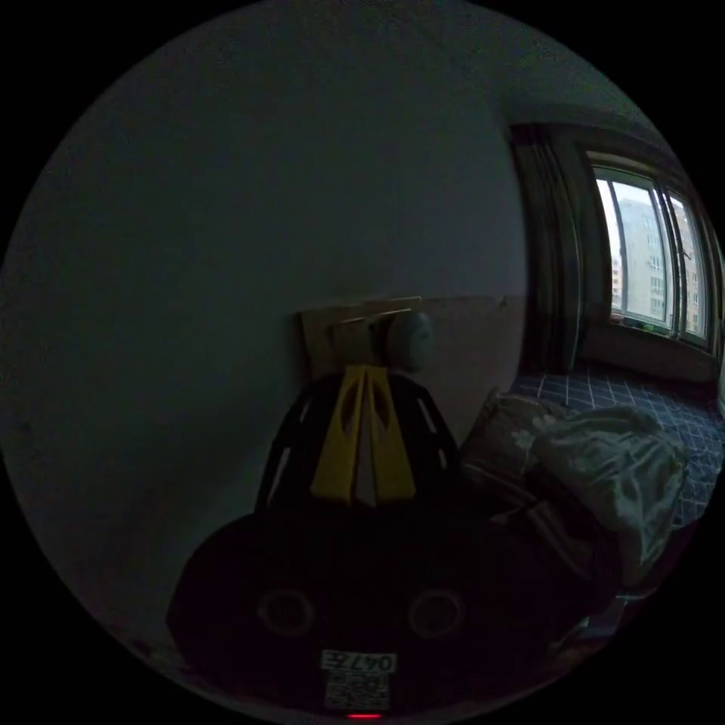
* **the surface at (504,412) vs the surface at (547,275) nearer camera:** the surface at (504,412)
* **the surface at (464,403) camera distance:** 61 cm
* **the surface at (461,334) camera depth:** 50 cm
* **range to the surface at (440,303):** 40 cm
* **line length the surface at (461,334) to the surface at (464,365):** 10 cm
* **the surface at (500,443) distance from lens:** 58 cm
* **lens-to-surface at (464,365) distance:** 55 cm
